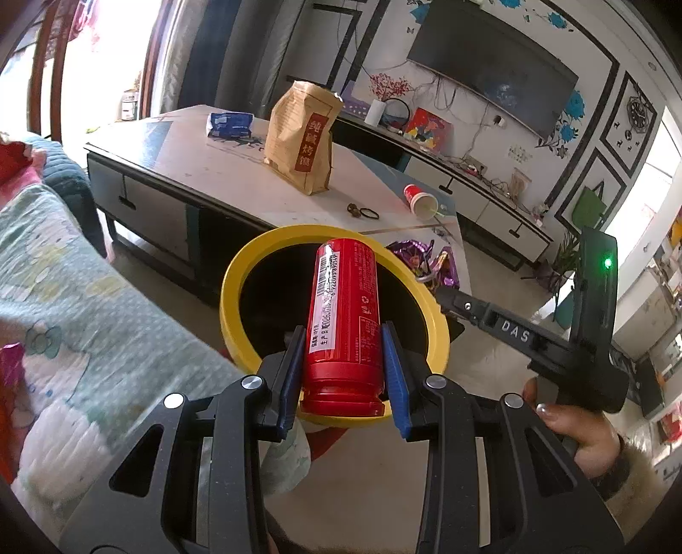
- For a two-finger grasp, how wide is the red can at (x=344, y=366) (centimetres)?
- 3.2 centimetres or so.
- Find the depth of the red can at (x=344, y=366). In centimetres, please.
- 9.8 centimetres, roughly.
